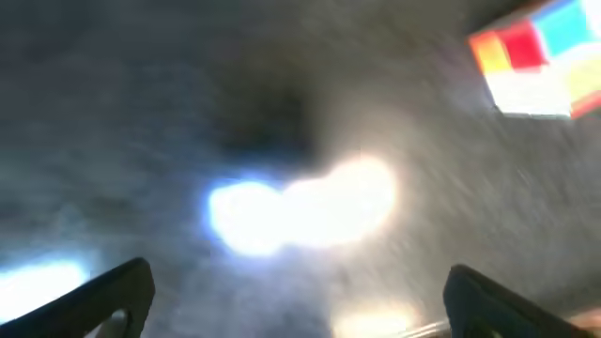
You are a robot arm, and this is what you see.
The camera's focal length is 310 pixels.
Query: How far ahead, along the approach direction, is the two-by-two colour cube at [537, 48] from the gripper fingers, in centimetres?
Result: About 9.2 centimetres.
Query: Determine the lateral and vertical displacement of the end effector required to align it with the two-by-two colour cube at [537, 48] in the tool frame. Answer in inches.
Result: You'd move 4.6 inches right and 2.2 inches up.
